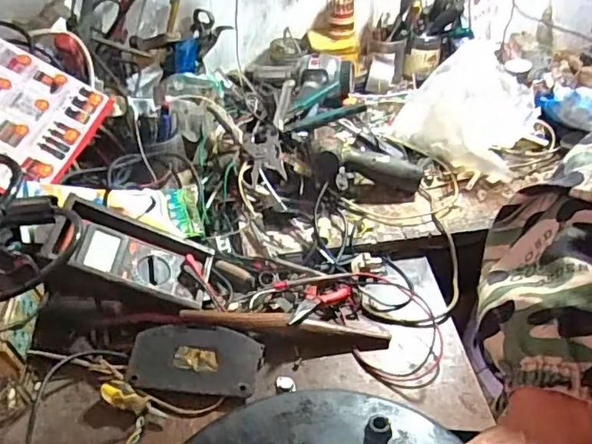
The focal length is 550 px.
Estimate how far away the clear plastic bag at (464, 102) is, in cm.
99.2
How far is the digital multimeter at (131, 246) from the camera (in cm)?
72.7
